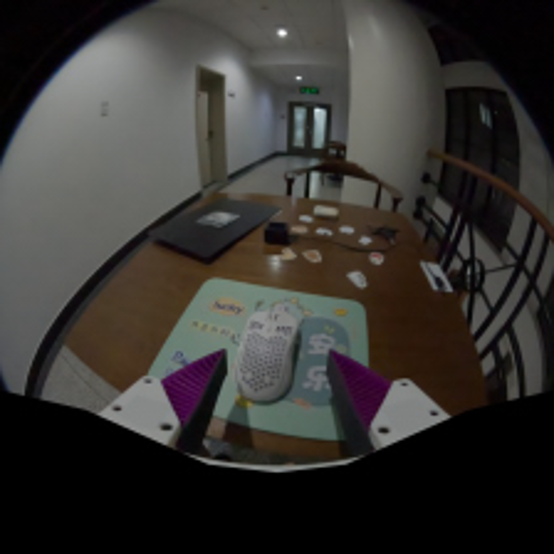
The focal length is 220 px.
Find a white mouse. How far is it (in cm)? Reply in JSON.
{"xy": [263, 367], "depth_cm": 20.9}
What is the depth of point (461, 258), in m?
0.794
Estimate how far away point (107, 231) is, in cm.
142.8
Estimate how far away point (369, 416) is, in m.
0.075
